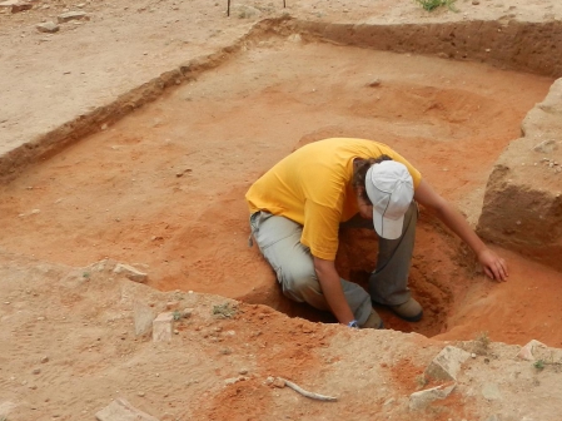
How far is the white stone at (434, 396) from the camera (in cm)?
294.1
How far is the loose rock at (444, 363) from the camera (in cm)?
306.4
